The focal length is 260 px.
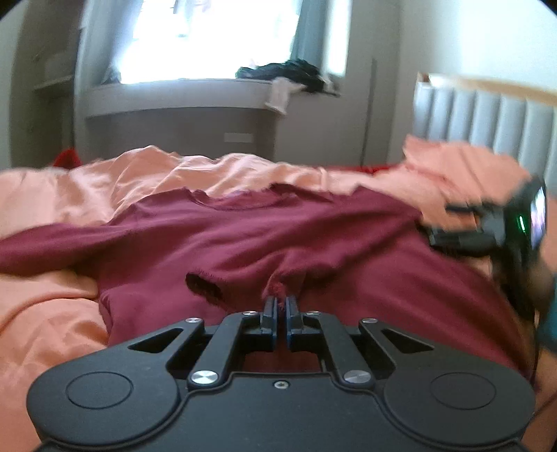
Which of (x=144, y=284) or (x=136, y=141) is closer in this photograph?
(x=144, y=284)

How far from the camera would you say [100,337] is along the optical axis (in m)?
0.145

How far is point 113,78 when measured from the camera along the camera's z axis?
1345 mm

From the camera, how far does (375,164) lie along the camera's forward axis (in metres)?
2.114

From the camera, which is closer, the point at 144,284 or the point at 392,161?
the point at 144,284

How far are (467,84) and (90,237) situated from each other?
174.1cm

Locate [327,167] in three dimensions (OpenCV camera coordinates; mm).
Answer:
(352, -599, 2008)

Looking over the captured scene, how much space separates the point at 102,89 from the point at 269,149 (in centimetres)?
137.3

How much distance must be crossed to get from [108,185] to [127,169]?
0.070 m

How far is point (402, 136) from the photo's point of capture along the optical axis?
1893 mm

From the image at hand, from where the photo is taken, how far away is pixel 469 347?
6.06 inches

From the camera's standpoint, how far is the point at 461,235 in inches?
10.39

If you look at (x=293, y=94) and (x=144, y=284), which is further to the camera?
(x=293, y=94)

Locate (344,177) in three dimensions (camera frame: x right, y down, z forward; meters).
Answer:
(0.166, -0.176, 0.680)

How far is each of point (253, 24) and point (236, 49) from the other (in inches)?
14.68

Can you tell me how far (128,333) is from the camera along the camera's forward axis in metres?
0.148

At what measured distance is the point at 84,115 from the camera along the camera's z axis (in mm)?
1203

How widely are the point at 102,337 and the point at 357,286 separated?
21.4 centimetres

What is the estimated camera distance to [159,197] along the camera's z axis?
0.417 m

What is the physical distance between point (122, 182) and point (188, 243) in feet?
1.200

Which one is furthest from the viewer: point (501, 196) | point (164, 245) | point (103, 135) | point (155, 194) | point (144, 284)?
point (103, 135)

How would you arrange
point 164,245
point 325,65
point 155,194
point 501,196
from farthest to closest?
1. point 325,65
2. point 501,196
3. point 155,194
4. point 164,245

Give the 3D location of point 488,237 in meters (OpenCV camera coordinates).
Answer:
(0.244, -0.005, 0.239)
